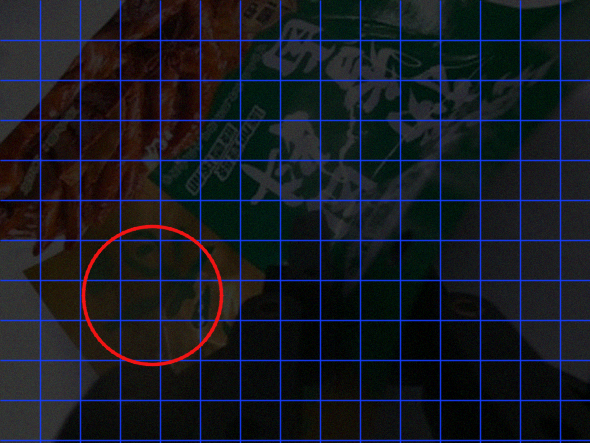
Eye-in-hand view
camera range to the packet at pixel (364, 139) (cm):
12.3
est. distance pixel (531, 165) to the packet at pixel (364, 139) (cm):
5.0
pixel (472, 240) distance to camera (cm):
11.2
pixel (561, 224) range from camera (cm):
10.5
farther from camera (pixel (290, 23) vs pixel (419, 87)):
pixel (290, 23)
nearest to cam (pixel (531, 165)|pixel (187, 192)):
pixel (531, 165)
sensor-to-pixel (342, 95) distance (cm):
13.4
